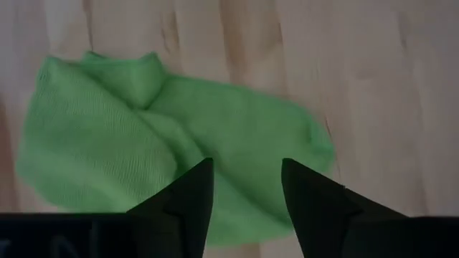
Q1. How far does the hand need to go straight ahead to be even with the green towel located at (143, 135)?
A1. 7.4 centimetres more.

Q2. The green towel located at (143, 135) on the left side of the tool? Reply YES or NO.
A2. YES

